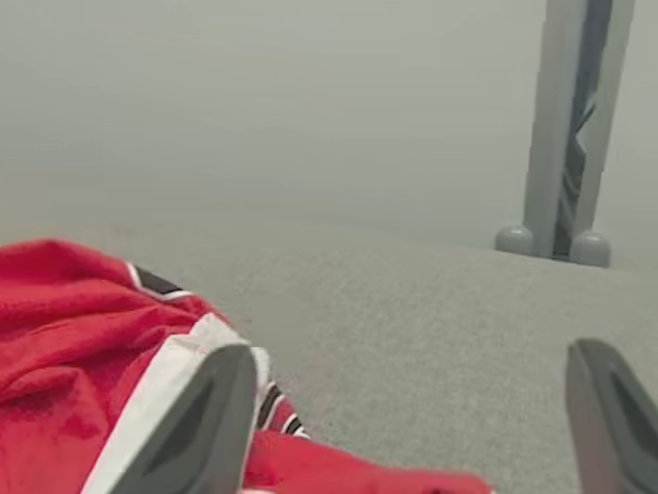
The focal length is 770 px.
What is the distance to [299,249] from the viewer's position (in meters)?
0.486

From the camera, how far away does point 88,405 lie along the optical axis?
0.290m

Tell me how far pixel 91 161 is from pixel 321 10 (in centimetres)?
32.8

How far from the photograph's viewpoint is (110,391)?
0.313 meters

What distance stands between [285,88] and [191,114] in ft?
0.368

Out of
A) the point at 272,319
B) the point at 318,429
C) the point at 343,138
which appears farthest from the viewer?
the point at 343,138

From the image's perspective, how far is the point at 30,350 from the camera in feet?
1.036

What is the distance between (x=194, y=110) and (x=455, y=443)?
583mm

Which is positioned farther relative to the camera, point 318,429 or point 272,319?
point 272,319

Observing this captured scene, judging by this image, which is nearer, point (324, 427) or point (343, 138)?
point (324, 427)

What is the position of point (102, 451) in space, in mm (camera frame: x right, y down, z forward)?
(-76, 69, 263)

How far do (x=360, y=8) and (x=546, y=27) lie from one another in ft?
0.555

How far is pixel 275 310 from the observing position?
16.31 inches

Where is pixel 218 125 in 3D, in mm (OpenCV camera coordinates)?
(-115, -125, 825)

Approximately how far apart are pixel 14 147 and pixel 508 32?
0.571 meters

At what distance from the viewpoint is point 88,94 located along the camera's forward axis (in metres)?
0.857

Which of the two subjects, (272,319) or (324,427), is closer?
(324,427)

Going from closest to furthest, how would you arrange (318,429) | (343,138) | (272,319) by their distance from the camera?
(318,429), (272,319), (343,138)

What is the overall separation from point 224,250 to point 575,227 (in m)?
0.424

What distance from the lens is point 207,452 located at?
0.087 m

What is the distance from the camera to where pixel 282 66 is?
0.771 metres

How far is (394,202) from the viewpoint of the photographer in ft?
2.649

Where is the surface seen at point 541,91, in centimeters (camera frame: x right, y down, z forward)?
(19.5, -14.3, 70.6)
